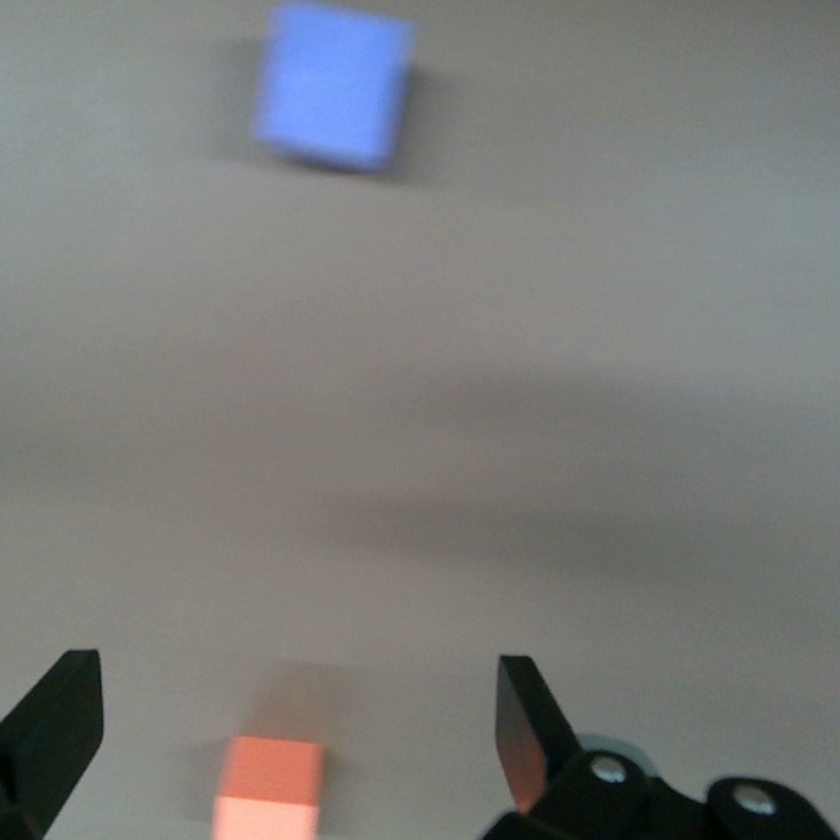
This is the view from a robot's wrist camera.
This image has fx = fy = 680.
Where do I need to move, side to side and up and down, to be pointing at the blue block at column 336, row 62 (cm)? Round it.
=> 1 centimetre to the right and 21 centimetres up.
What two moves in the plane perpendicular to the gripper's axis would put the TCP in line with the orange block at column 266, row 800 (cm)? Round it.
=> Move 4 centimetres left and 21 centimetres down.
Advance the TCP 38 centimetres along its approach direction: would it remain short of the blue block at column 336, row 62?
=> No
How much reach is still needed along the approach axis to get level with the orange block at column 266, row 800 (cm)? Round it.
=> Close to 25 centimetres.
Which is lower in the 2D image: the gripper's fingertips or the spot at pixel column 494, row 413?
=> In the 2D image, the gripper's fingertips appear lower than the spot at pixel column 494, row 413.
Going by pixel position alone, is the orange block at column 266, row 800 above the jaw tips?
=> No.
